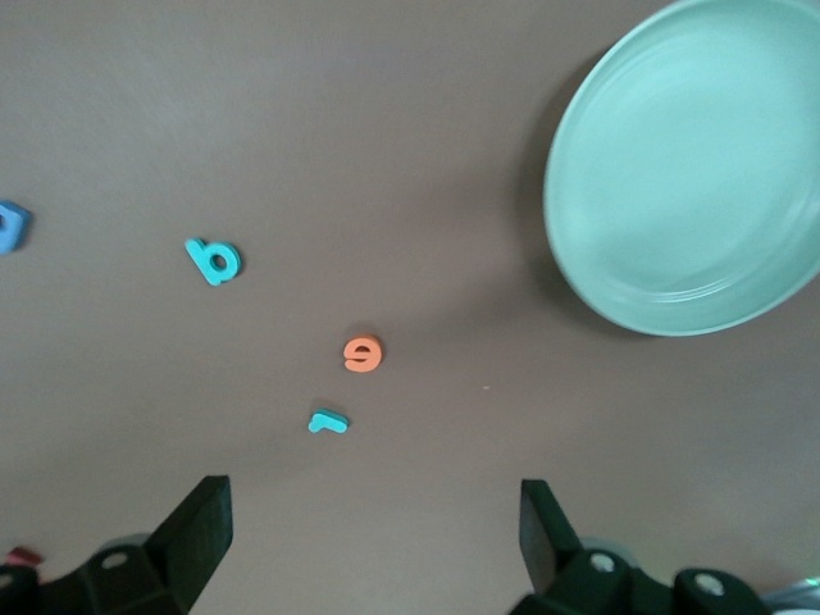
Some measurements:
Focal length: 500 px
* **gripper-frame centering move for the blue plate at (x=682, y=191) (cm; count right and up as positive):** (18.5, 11.7)
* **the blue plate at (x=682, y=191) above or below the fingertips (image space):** above
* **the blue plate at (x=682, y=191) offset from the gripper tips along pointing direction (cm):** 16.4
